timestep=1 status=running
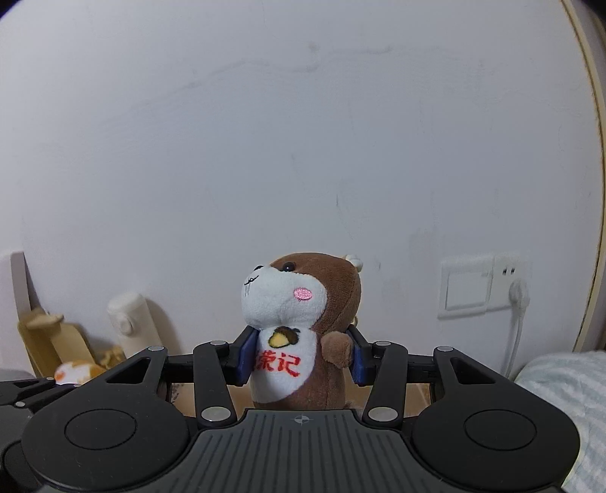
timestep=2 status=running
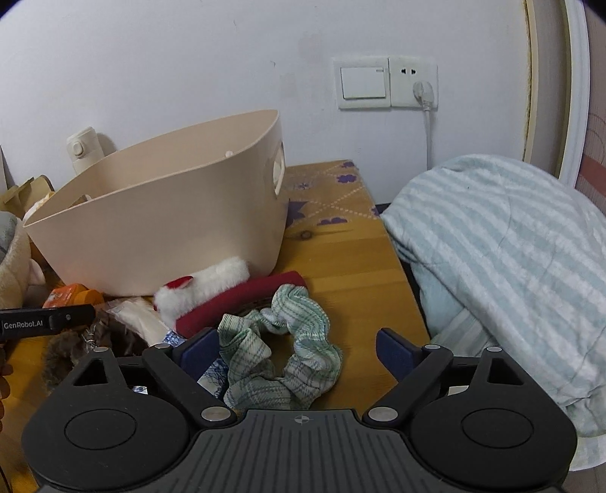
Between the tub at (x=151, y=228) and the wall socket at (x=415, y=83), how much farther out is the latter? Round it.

17 cm

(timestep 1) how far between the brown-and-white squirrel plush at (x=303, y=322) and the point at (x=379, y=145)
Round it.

27 cm

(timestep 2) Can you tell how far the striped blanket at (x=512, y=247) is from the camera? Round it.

22 cm

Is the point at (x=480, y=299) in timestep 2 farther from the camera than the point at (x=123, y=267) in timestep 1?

No

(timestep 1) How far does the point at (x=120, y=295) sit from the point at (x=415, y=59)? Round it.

53 cm

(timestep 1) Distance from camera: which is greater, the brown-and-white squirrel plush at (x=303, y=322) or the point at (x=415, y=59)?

The point at (x=415, y=59)

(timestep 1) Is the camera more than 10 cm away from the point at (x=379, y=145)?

Yes

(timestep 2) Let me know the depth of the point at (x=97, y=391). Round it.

6 cm

